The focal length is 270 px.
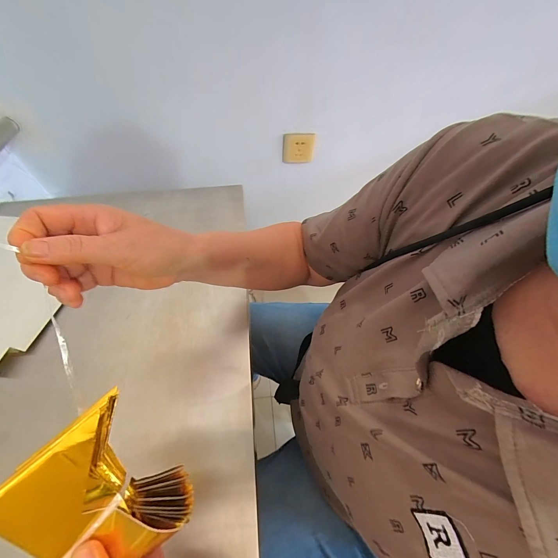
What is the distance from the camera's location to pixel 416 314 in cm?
20.6

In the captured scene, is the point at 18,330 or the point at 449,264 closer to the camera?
the point at 449,264

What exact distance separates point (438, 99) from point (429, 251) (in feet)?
2.966

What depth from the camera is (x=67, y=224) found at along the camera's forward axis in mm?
215

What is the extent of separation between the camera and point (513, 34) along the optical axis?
2.242 feet

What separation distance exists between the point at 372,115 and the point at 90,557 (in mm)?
992

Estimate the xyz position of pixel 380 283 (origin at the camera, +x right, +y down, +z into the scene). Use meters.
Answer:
(0.093, 0.004, 0.249)

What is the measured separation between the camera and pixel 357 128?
819 mm

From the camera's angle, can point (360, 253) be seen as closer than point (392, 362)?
No

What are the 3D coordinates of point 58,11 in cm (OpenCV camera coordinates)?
(-34.1, -41.3, 42.3)

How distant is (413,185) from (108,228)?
0.835 feet

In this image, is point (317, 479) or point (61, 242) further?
point (317, 479)

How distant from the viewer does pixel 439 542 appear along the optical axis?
0.176 m

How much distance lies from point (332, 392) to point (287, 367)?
10.90 inches

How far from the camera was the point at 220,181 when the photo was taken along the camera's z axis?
95.6 cm

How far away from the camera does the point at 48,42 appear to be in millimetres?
487

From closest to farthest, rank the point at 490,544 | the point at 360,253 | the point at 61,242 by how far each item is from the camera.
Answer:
the point at 490,544 → the point at 61,242 → the point at 360,253

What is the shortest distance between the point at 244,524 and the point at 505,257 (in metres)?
0.419

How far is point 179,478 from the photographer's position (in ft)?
0.767

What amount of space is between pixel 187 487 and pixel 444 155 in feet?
1.102

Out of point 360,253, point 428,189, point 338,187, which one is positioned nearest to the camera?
point 428,189

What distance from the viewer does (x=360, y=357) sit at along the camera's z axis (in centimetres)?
24.7

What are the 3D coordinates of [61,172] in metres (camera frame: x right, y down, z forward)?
(-0.622, -0.303, 0.781)
